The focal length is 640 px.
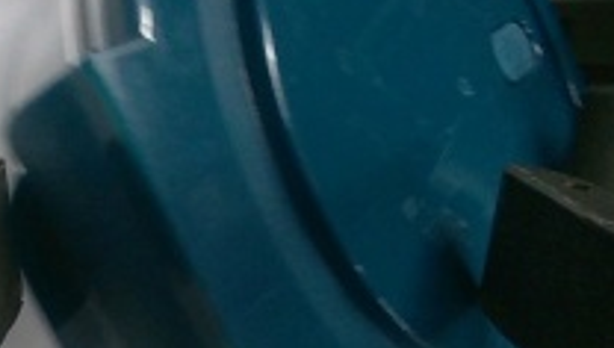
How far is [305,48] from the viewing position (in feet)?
0.31

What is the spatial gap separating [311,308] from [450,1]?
76 mm

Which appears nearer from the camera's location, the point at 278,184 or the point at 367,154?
the point at 278,184

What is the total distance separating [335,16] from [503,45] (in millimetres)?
54

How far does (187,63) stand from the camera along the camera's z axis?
0.235ft

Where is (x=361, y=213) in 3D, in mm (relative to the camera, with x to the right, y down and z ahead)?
(7, 6, 93)

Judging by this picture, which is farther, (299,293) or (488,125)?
(488,125)

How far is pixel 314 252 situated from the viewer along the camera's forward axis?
0.262 feet

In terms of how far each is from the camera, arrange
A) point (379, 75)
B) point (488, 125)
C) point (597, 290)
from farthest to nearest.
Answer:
1. point (488, 125)
2. point (379, 75)
3. point (597, 290)

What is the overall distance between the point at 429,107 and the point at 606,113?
0.093 feet

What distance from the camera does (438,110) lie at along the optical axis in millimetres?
117

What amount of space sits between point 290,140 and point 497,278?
4.4 centimetres

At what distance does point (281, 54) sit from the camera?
0.09 m

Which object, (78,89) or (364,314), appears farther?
(364,314)

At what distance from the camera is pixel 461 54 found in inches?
5.07

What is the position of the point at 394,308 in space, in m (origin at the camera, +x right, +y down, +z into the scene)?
(0.012, 0.019, 0.093)

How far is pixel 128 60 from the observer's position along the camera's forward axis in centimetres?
6.6

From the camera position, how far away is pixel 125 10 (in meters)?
0.07

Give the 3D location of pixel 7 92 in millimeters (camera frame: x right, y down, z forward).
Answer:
(-64, -18, 129)

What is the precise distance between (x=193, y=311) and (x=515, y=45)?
102 millimetres

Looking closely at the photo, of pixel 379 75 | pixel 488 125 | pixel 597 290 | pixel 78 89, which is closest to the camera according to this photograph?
pixel 78 89

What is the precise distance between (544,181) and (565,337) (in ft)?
0.07

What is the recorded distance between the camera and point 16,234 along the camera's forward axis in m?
0.10
